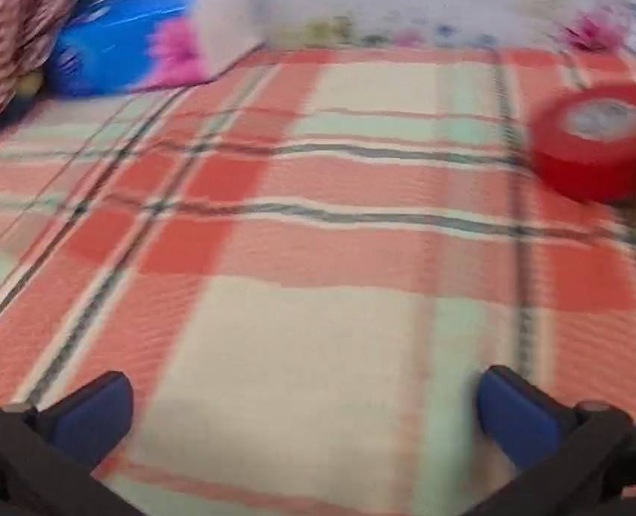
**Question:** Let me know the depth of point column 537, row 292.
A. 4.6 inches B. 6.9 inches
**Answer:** B

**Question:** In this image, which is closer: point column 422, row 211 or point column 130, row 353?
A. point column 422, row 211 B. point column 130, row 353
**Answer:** B

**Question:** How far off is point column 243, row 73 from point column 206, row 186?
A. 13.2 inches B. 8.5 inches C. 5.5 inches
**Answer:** C

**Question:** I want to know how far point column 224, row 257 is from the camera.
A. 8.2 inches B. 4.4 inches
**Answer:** A

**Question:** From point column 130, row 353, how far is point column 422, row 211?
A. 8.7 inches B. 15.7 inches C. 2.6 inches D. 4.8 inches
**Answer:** D

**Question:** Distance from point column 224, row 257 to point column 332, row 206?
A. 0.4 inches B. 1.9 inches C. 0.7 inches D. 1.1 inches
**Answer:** B

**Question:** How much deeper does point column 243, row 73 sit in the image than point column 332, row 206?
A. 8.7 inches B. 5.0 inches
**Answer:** B

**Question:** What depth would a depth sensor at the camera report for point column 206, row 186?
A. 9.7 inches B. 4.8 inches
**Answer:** A

